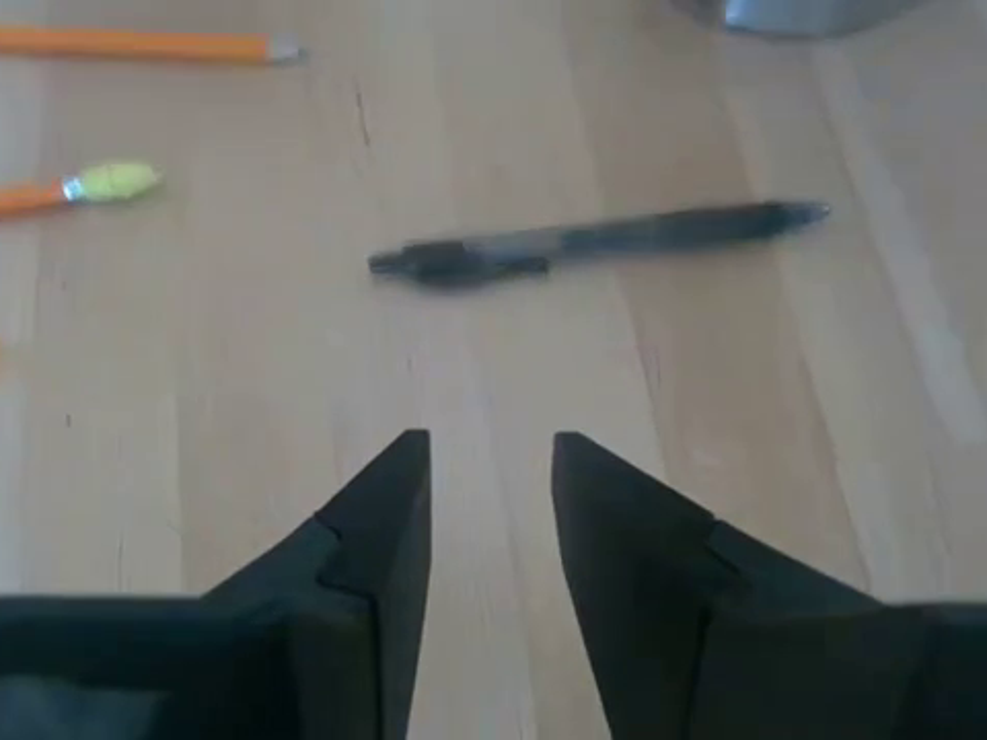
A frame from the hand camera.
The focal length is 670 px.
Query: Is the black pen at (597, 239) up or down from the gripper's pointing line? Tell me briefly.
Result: It's up in the gripper's frame.
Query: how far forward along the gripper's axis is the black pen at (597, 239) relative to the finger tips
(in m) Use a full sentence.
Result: Ignoring sideways offset, the black pen at (597, 239) is ahead of the fingertips along the gripper's axis by 0.104 m.
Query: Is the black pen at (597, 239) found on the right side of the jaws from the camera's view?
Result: Yep.
